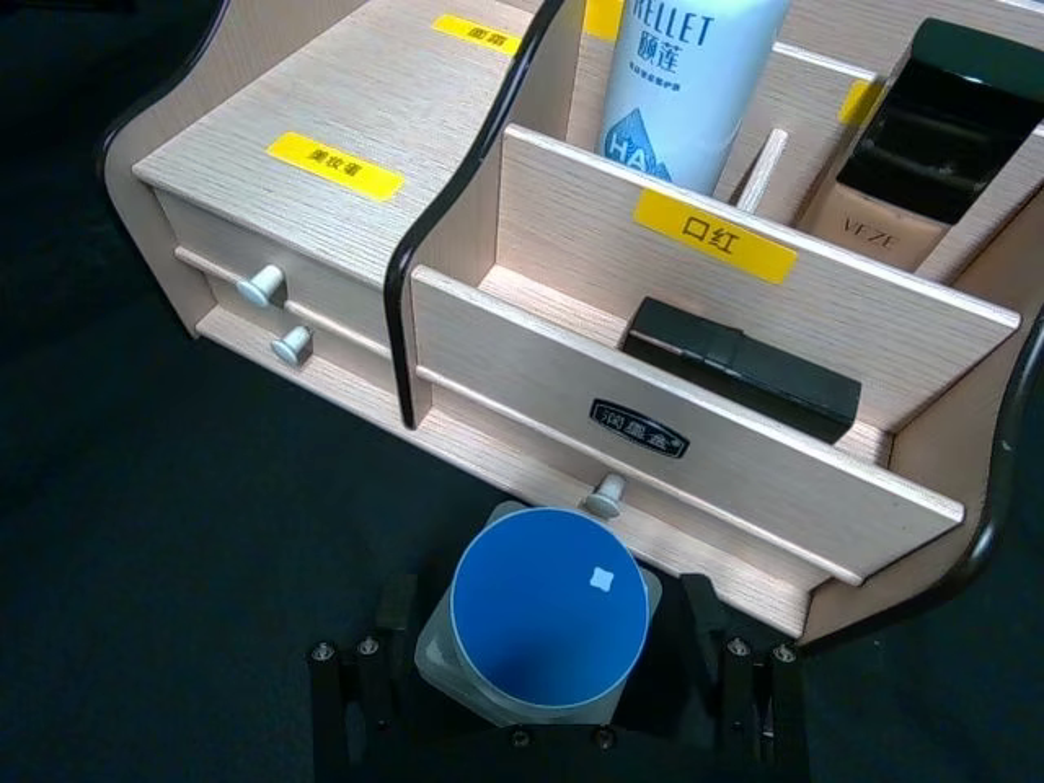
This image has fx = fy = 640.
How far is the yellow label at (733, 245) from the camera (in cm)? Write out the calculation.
Physical span ≈ 5.1 cm
Opposite edges: (637, 202), (791, 271)
Span in pixels = sqrt((791 - 637)^2 + (271 - 202)^2) = 169 px
Distance from the camera = focal length * physical span / span in pixels = 640 * 5.1 / 169 = 19.3 cm
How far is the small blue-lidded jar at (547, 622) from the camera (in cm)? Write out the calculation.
Physical span ≈ 5.3 cm
Opposite edges: (454, 573), (634, 668)
Span in pixels = sqrt((634 - 454)^2 + (668 - 573)^2) = 204 px
Distance from the camera = focal length * physical span / span in pixels = 640 * 5.3 / 204 = 16.6 cm
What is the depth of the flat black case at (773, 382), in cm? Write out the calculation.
Physical span ≈ 7.7 cm
Opposite edges: (630, 320), (853, 417)
Span in pixels = sqrt((853 - 630)^2 + (417 - 320)^2) = 243 px
Distance from the camera = focal length * physical span / span in pixels = 640 * 7.7 / 243 = 20.3 cm
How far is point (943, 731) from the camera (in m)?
0.208
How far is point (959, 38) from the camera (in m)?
0.171
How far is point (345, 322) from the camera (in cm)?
22.8
